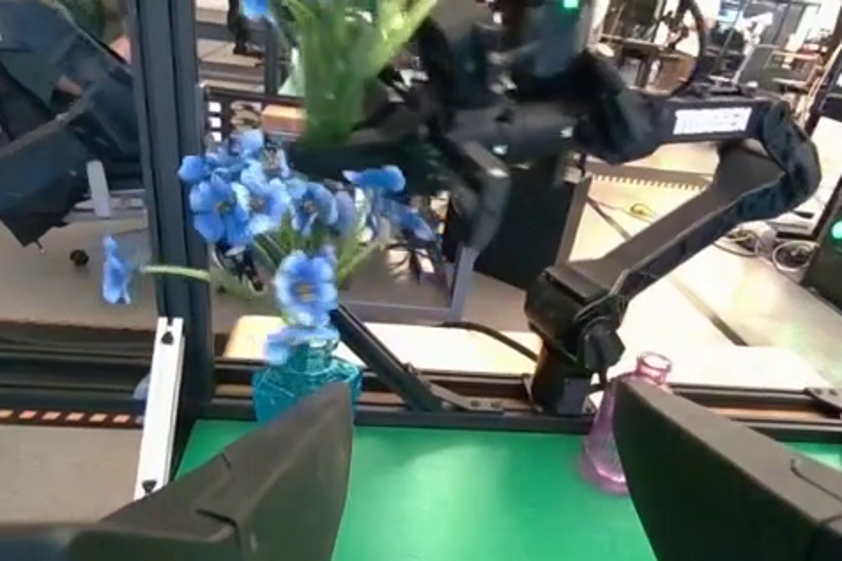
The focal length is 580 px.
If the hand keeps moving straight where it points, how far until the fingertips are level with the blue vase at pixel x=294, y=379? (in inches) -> 11.8 inches
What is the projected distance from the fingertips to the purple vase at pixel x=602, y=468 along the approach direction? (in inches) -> 12.8 inches
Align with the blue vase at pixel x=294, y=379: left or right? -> left
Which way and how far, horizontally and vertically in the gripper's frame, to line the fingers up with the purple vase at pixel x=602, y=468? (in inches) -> right: 5.8 inches; down: 9.6 inches
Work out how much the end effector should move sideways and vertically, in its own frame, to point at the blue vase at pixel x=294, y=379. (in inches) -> left: 4.3 inches; down: 5.7 inches
